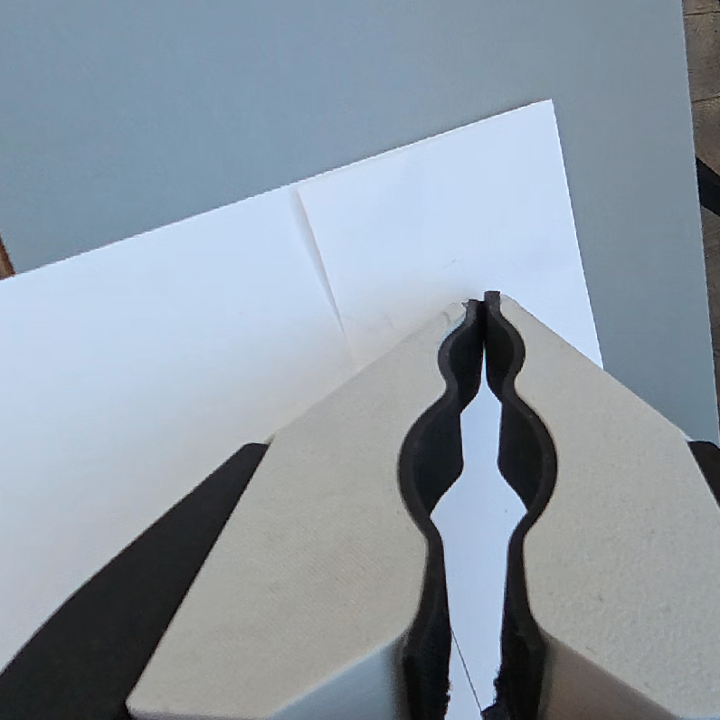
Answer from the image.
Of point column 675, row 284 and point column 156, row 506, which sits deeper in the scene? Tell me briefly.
Point column 675, row 284 is the farther one.
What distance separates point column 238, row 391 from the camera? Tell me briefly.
13.1 centimetres.
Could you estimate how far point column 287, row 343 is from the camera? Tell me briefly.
Around 13.4 centimetres.
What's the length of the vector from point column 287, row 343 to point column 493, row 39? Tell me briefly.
I'd say 7.5 centimetres.
